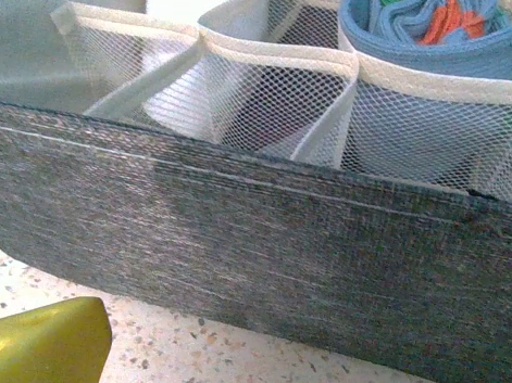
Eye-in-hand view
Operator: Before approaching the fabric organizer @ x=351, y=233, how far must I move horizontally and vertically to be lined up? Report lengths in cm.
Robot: 0.7 cm to the right; 1.8 cm up
